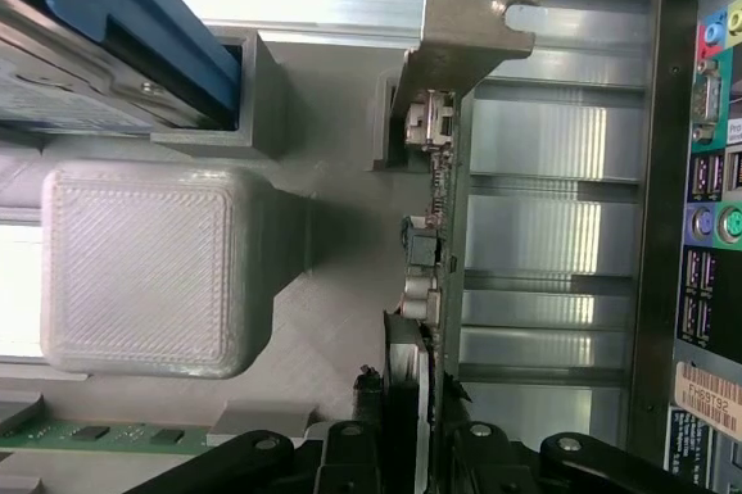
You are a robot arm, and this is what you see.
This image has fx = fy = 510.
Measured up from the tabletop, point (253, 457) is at 113 mm.
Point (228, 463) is 115 mm above the tabletop.
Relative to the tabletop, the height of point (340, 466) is 119 mm.
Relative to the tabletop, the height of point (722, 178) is 37 mm.
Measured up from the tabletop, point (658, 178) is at 16 mm.
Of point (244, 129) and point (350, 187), point (350, 187) is lower.
